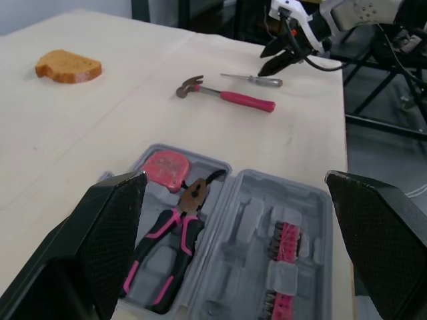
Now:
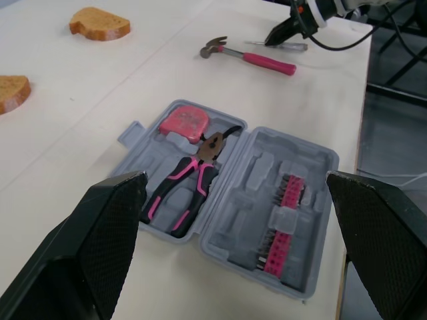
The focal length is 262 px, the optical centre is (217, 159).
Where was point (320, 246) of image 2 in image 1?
[328, 307]
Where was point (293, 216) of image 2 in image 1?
[292, 272]
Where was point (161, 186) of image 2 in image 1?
[139, 247]
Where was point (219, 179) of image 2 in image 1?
[206, 233]
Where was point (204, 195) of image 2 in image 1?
[190, 255]
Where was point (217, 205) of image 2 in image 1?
[206, 266]
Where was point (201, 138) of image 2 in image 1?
[182, 186]
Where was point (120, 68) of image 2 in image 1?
[91, 111]
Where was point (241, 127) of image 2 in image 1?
[225, 171]
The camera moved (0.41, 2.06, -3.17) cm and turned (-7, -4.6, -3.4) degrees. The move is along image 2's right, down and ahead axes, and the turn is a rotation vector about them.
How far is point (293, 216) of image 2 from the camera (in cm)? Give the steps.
Same point in image 1: (292, 272)
Lens distortion: small
Without the rotation = (292, 272) rotated by (7, 4.6, 3.4) degrees = (306, 243)
Disparity in y = 243 - 216 = 27 px
Pixels from centre = 243 - 159 = 84 px
Depth = (focal length × move down - pixels from centre × move ahead) / disparity = (262 × 2.06 - 84 × (-3.17)) / 27 = (539.72 - (-266.28)) / 27 = 806 / 27 = 29.9 cm
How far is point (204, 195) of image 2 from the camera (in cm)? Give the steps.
Same point in image 1: (190, 255)
Lens distortion: small
Without the rotation = (190, 255) rotated by (7, 4.6, 3.4) degrees = (207, 219)
Disparity in y = 219 - 195 = 24 px
Pixels from centre = 219 - 159 = 60 px
Depth = (focal length × move down - pixels from centre × move ahead) / disparity = (262 × 2.06 - 60 × (-3.17)) / 24 = (539.72 - (-190.2)) / 24 = 729.92 / 24 = 30.4 cm
